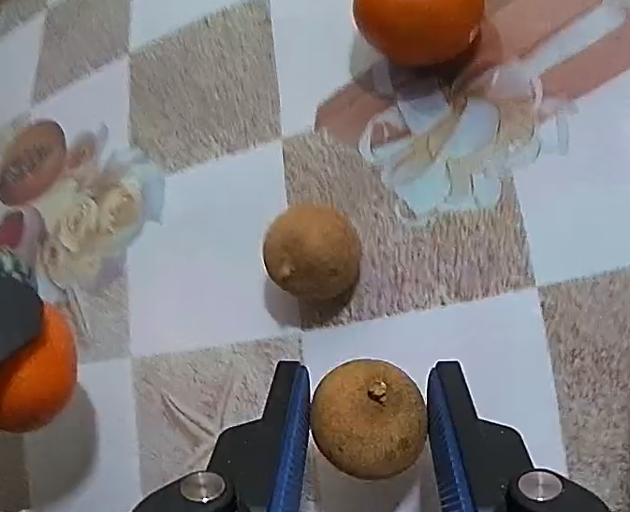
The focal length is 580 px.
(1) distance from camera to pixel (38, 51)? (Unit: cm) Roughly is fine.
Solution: 25 cm.
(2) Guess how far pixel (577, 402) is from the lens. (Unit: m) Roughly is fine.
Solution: 0.13 m.
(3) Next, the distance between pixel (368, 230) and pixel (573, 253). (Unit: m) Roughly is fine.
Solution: 0.06 m.
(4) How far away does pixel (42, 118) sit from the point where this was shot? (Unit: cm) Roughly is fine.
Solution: 24 cm.
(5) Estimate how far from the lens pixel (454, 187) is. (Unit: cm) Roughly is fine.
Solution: 15 cm.
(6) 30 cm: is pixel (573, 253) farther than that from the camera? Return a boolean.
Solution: False
